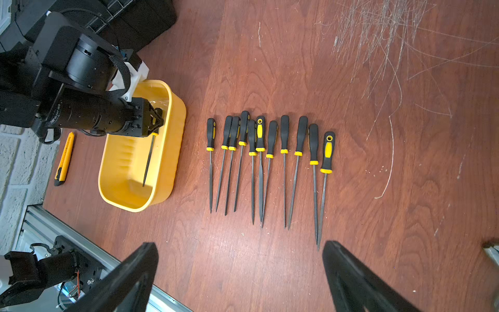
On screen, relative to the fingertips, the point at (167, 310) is lower.
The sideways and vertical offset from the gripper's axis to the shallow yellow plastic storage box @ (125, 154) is 28.0 cm left and 10.1 cm down.
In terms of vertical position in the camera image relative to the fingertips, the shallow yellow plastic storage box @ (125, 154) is further up.
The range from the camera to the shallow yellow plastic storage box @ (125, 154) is 41.9 cm.
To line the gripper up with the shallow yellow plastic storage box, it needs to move 28.0 cm left.
